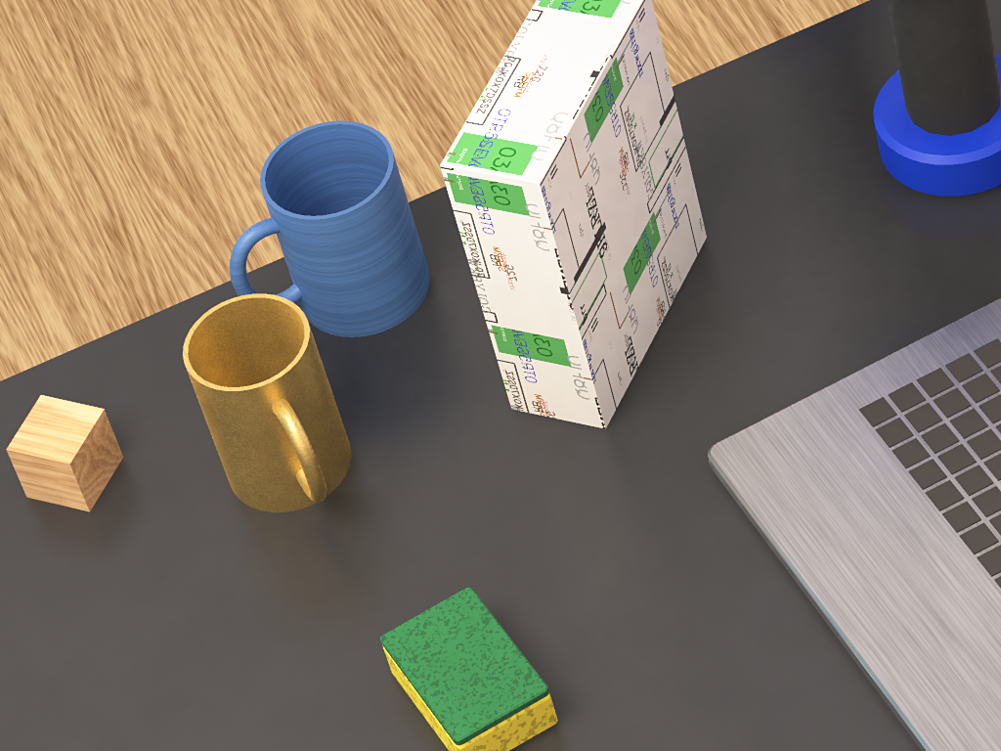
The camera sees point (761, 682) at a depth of 7.5 feet.
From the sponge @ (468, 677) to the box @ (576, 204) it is 0.9 feet.
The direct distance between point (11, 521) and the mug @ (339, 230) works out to 0.9 feet.
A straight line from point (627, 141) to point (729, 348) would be 0.5 feet long.
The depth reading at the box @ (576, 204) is 7.7 feet.
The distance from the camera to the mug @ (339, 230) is 8.1 feet.
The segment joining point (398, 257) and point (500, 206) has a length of 0.6 feet.
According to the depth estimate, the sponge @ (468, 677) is 7.5 feet from the camera.
